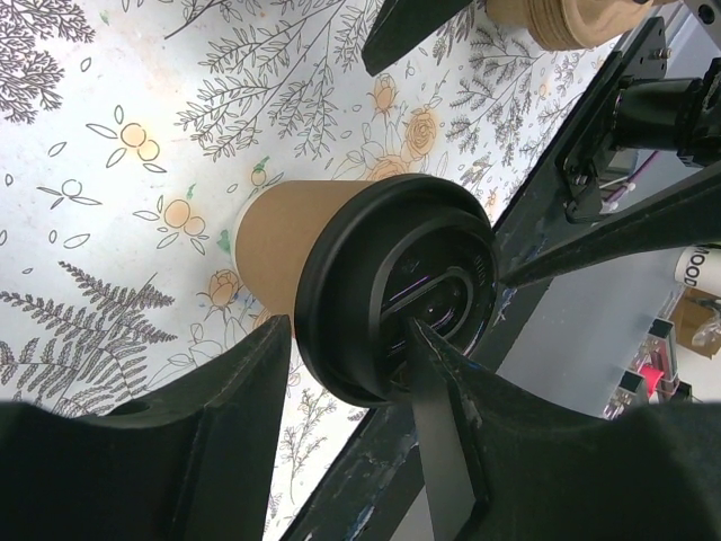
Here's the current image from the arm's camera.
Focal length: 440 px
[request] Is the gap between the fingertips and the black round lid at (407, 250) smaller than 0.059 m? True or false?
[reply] True
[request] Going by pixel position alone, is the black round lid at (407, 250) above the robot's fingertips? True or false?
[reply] True
